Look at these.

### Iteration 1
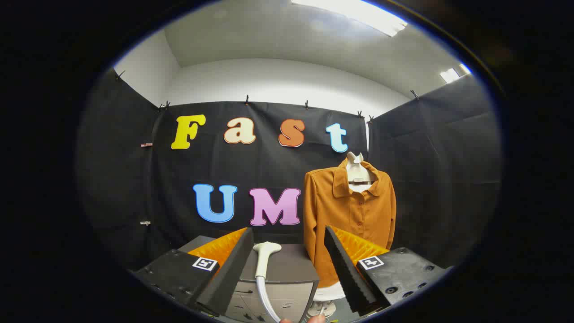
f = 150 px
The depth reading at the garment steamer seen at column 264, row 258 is 43 cm.
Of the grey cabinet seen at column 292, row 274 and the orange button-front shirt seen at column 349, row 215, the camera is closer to the grey cabinet.
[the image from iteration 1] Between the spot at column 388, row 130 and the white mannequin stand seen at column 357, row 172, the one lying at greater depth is the spot at column 388, row 130.
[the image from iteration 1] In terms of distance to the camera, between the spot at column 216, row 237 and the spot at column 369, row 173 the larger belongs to the spot at column 216, row 237.

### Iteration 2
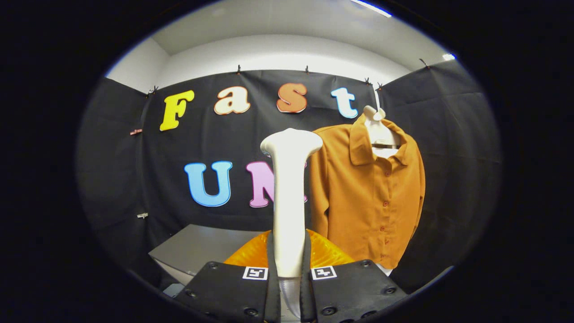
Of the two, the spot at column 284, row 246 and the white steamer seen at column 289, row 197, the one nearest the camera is the spot at column 284, row 246.

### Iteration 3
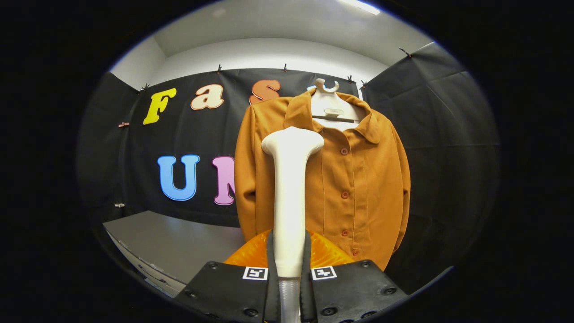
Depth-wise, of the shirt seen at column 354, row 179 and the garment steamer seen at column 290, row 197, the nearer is the garment steamer.
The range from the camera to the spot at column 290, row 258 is 10 cm.
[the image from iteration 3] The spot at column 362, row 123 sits 28 cm from the camera.

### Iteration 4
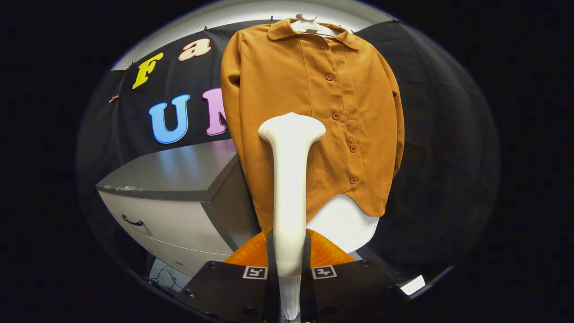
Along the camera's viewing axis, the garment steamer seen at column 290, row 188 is 14 cm out.
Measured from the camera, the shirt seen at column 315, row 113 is 27 cm away.

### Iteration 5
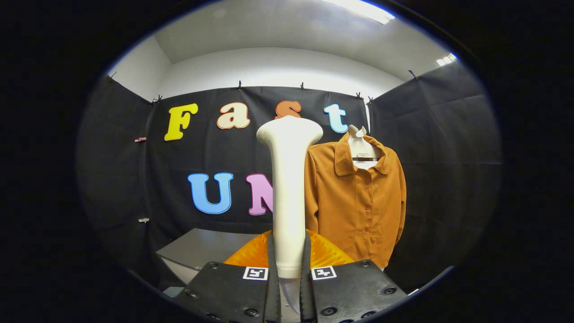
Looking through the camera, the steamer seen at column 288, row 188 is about 13 cm away.
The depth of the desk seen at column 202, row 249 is 38 cm.
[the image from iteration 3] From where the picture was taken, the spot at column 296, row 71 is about 91 cm away.
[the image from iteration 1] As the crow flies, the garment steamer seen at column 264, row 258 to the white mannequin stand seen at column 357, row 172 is 51 cm.
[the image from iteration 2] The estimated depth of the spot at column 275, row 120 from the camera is 86 cm.
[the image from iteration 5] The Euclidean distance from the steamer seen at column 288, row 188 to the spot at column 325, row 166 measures 34 cm.
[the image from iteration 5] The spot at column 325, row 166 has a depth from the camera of 45 cm.
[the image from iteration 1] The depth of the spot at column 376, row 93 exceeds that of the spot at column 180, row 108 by 65 cm.
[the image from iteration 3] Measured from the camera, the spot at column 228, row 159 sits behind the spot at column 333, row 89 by 46 cm.
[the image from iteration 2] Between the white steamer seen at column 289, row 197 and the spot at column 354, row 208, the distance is 28 cm.
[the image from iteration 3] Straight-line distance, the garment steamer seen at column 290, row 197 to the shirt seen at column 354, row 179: 19 cm.
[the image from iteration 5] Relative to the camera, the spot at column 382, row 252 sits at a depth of 39 cm.
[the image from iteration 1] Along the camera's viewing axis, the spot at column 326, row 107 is 124 cm out.
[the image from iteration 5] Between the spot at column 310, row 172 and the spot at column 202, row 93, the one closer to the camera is the spot at column 310, row 172.
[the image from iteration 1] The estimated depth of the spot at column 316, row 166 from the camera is 110 cm.
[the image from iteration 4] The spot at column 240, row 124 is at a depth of 26 cm.
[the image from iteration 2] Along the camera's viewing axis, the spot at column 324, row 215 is 34 cm out.
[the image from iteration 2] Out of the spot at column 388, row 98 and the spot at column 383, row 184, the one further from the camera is the spot at column 388, row 98.
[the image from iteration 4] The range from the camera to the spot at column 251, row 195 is 34 cm.
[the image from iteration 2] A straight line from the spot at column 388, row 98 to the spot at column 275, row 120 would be 99 cm long.
